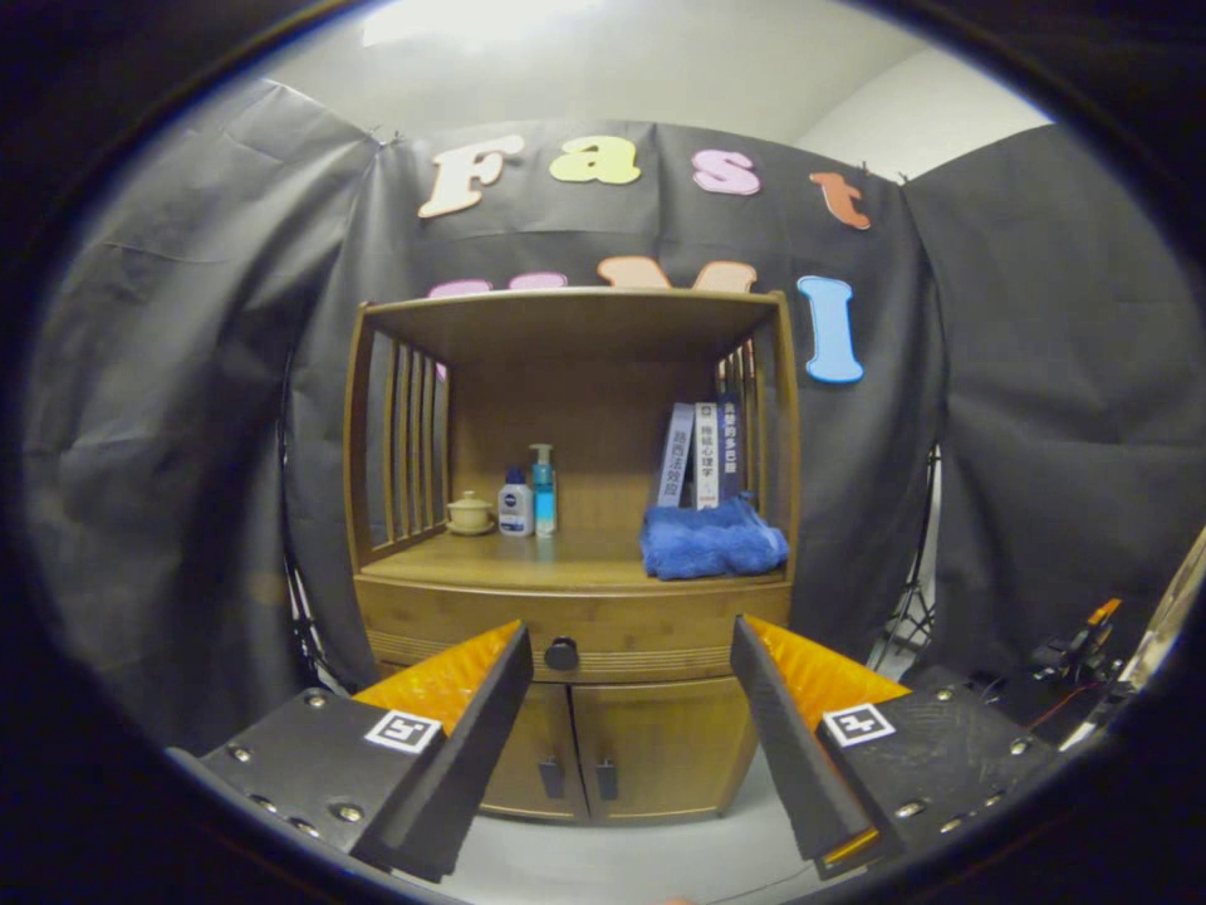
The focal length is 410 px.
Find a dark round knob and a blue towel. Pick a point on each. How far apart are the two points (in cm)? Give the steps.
Dark round knob: pixel (560, 658), depth ≈ 40.2 cm
Blue towel: pixel (701, 542), depth ≈ 45.2 cm
Gap across the image ≈ 21.1 cm
Depth gap = 45.2 - 40.2 = 5.0 cm
Total distance = sqrt(gap across the image^2 + depth gap^2) = sqrt(21.1^2 + 5.0^2) = 21.7 cm
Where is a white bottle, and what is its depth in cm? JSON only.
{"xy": [516, 517], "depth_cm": 69.1}
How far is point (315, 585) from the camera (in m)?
0.69
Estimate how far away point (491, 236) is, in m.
0.79
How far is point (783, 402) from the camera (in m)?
0.47
